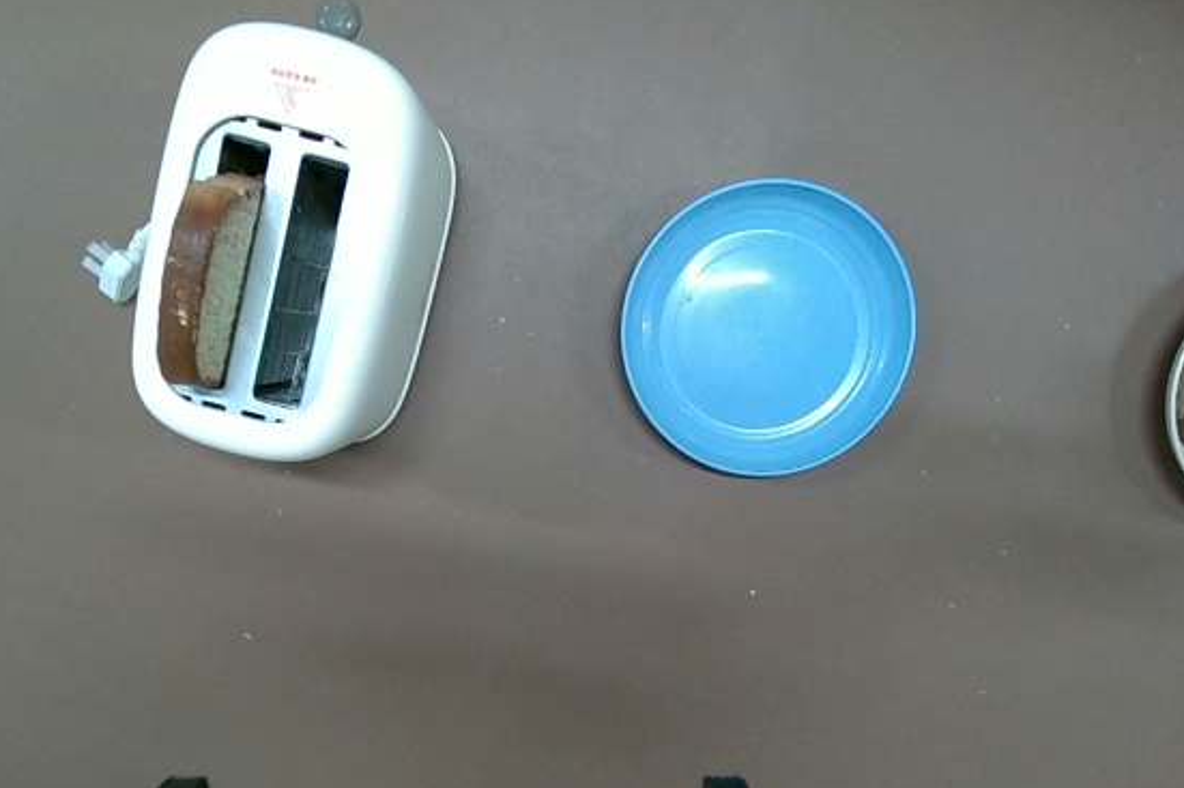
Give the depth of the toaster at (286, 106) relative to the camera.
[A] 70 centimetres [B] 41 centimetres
B
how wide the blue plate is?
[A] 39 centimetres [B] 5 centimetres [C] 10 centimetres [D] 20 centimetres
D
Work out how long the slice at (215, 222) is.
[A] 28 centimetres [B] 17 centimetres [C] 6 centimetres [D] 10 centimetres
D
